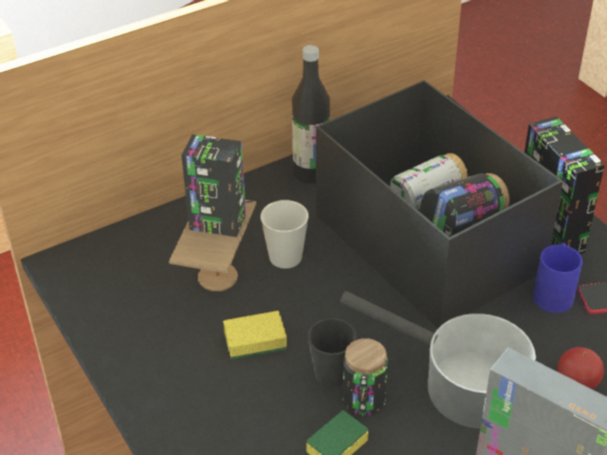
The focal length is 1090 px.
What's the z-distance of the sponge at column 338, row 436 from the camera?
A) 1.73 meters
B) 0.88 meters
A) 1.73 meters

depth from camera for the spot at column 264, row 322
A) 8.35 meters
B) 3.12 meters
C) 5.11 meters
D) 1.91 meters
D) 1.91 meters

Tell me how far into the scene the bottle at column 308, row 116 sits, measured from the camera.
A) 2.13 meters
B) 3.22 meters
A) 2.13 meters

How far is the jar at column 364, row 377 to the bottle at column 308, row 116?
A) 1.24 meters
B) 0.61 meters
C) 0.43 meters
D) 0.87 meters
B) 0.61 meters

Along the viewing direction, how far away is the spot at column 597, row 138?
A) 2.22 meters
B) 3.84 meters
B) 3.84 meters

